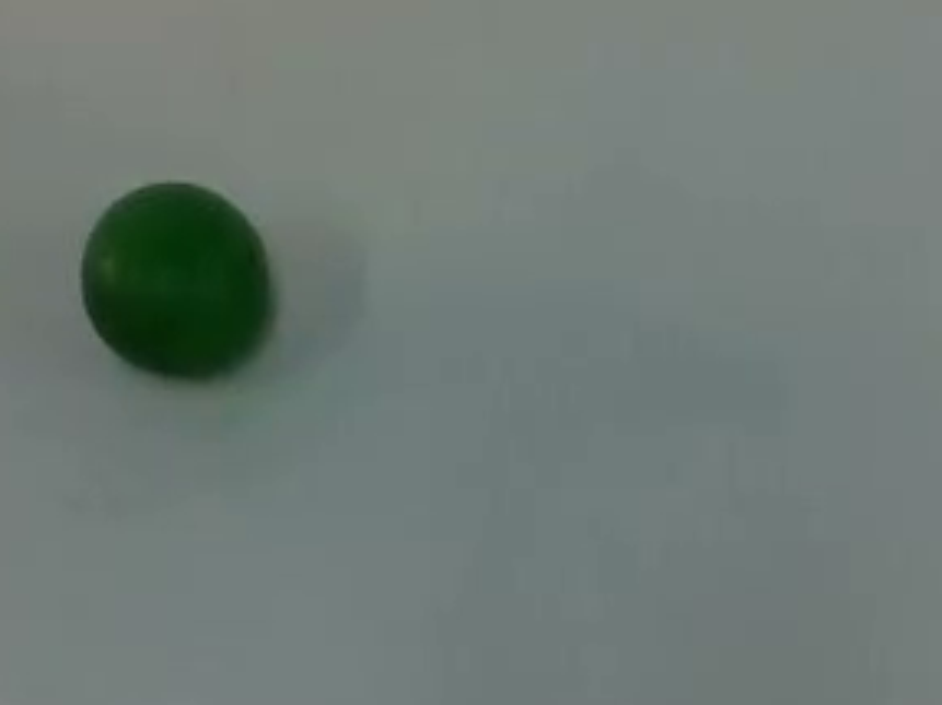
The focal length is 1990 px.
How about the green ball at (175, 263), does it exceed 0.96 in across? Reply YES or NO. YES
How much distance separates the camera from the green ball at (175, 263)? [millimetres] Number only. 453
